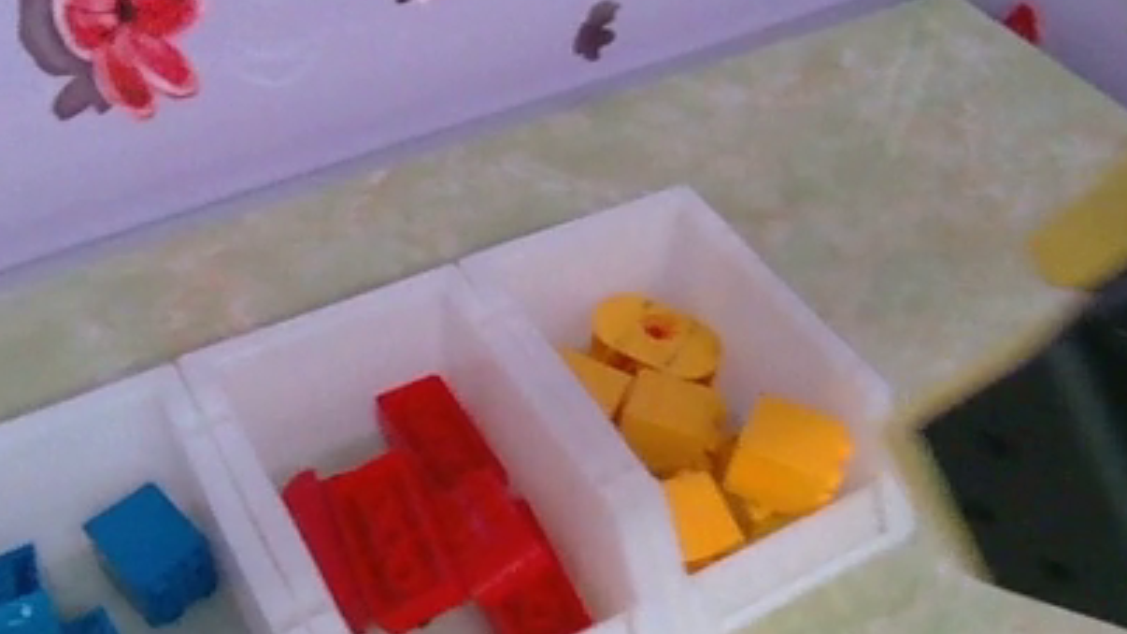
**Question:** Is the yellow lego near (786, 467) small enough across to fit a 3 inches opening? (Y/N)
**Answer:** Y

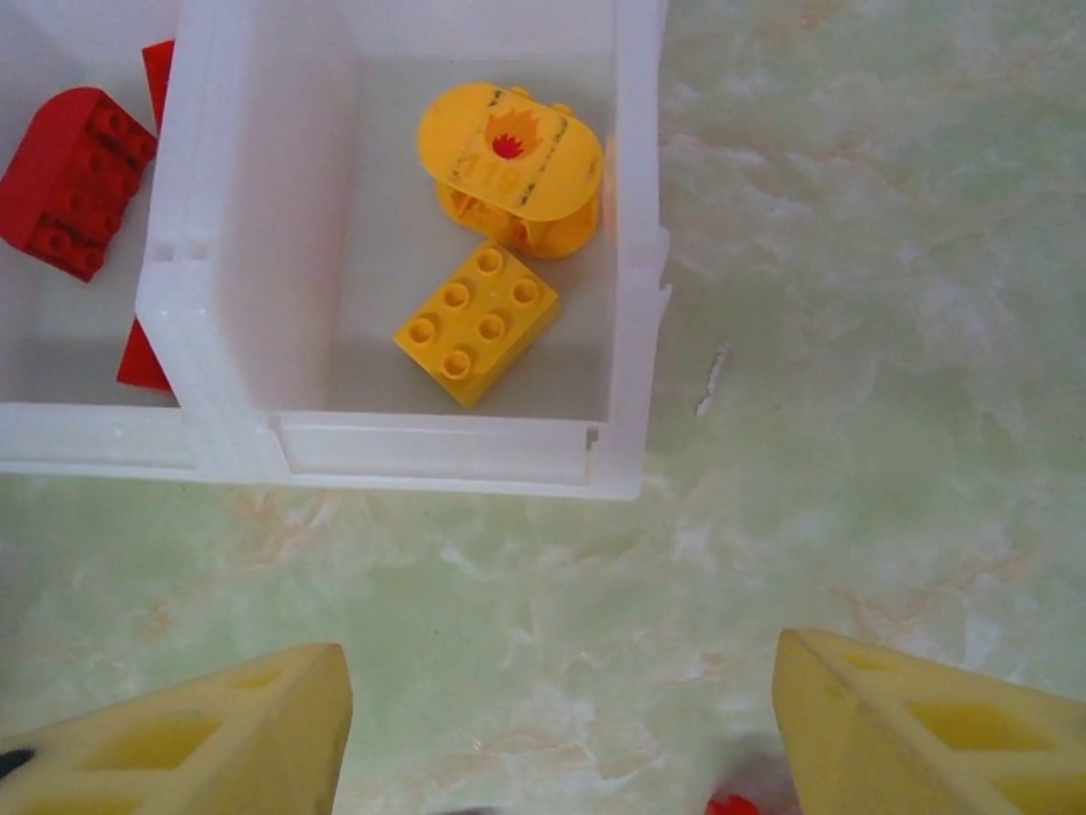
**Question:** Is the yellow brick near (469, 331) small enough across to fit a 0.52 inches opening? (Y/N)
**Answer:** N

